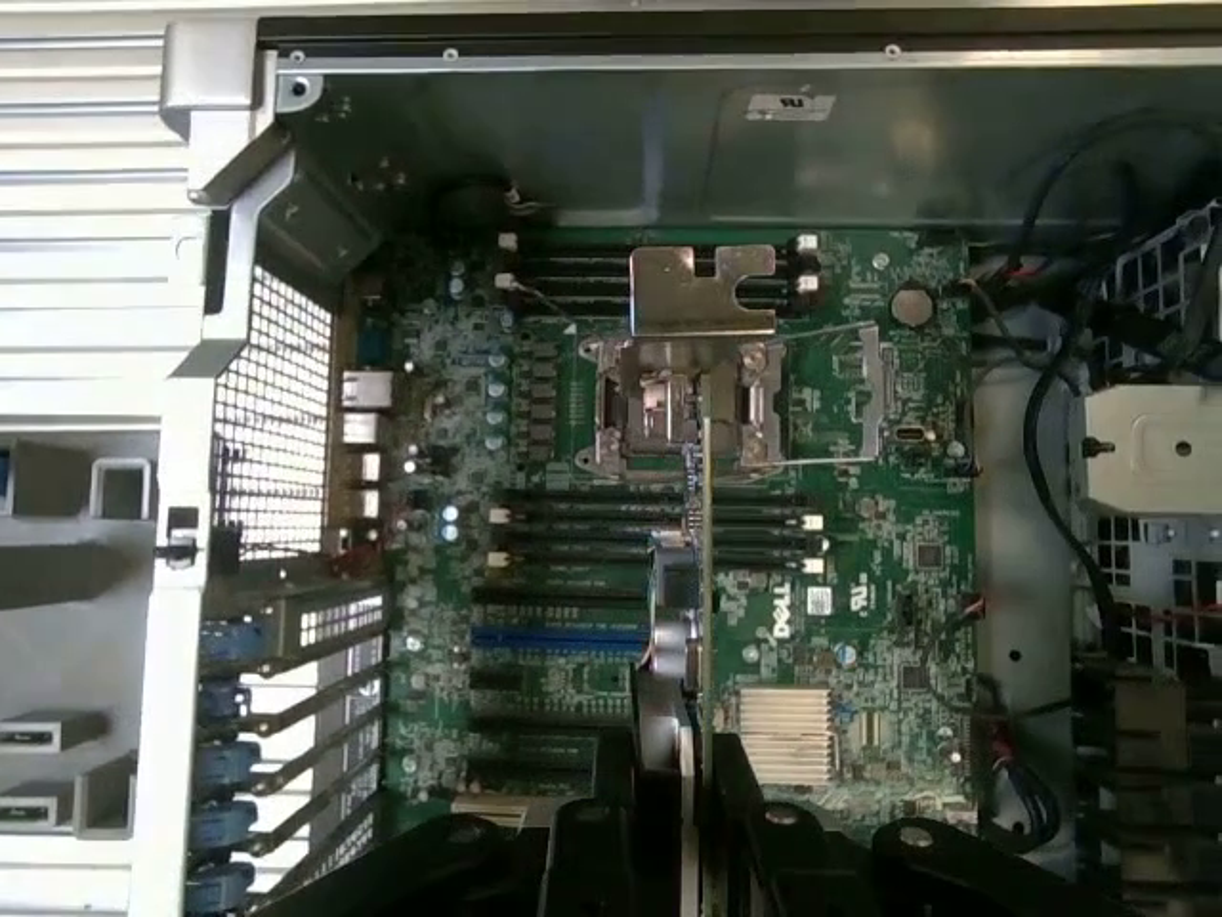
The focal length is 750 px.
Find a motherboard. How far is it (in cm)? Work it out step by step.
Location: (531, 447)
Opposite edges: (386, 535), (972, 530)
Span in pixels = sqrt((972 - 386)**2 + (535 - 530)**2) = 586 px
True span ~ 28.8 cm
Distance from the camera = focal length * true span / span in pixels = 750 * 28.8 / 586 = 36.9 cm
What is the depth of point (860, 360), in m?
0.37
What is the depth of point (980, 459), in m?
0.37
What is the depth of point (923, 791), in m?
0.35
